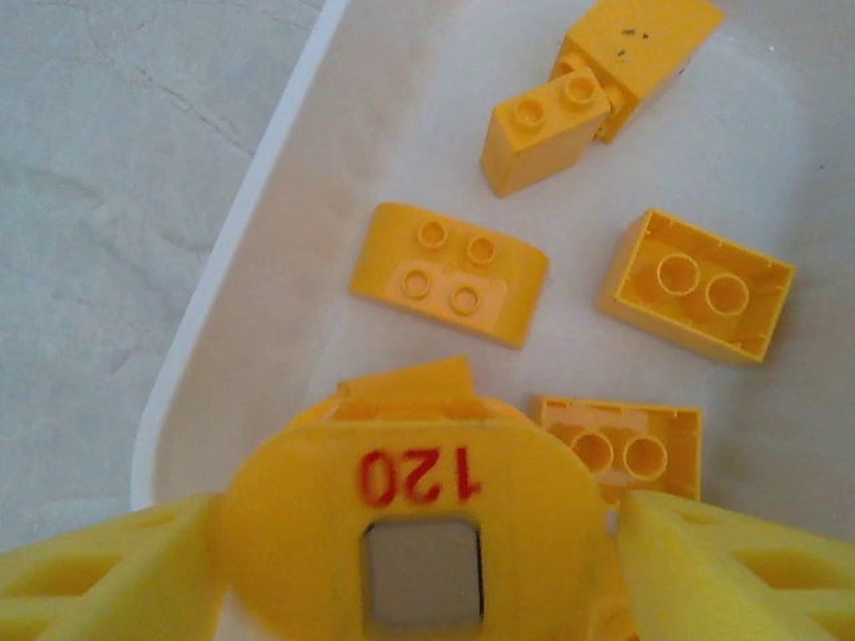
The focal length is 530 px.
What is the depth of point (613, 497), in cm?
15.1
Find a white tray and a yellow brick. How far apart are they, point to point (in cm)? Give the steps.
White tray: pixel (743, 152), depth: about 18.3 cm
Yellow brick: pixel (541, 130), depth: about 14.8 cm
Difference in the image plane: about 8.0 cm
Depth difference = 18.3 - 14.8 = 3.5 cm
Total distance = sqrt(difference in the image plane^2 + depth difference^2) = sqrt(8.0^2 + 3.5^2) = 8.7 cm
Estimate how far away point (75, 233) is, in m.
0.192
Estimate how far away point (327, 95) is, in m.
0.136
